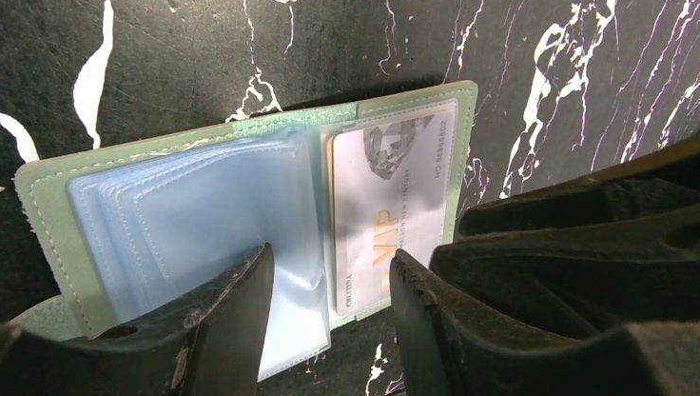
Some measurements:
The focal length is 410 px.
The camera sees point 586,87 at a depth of 234 mm.
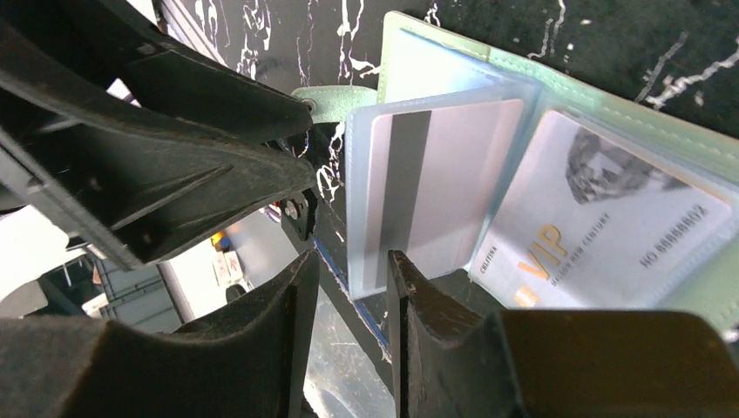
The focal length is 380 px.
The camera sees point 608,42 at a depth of 107 mm.
